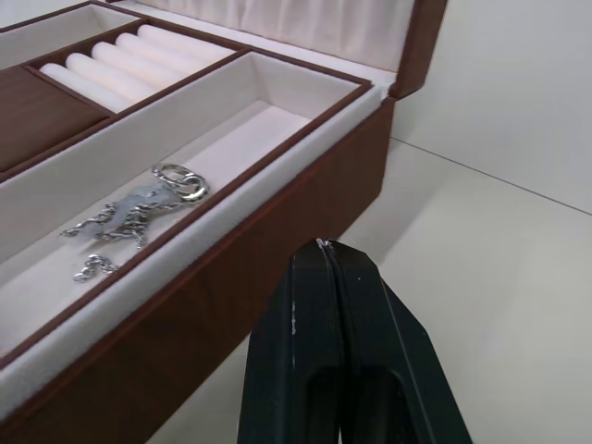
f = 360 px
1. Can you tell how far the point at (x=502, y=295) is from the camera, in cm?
Approximately 14.1 cm.
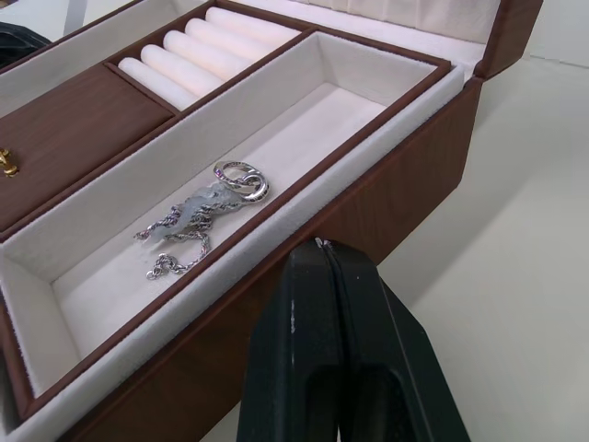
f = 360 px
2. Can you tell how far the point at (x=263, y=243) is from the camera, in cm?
Approximately 9.0 cm.
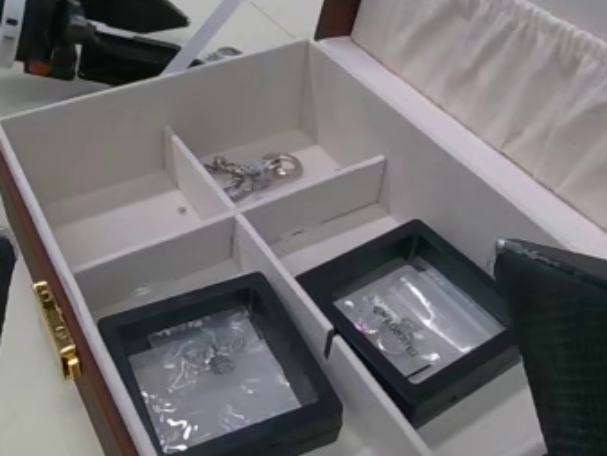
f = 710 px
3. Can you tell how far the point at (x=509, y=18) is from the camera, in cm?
Approximately 29.4 cm.
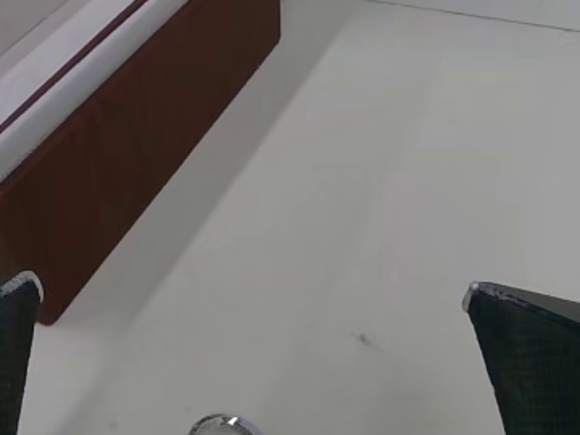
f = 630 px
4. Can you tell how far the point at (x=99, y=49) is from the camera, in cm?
Approximately 17.1 cm.
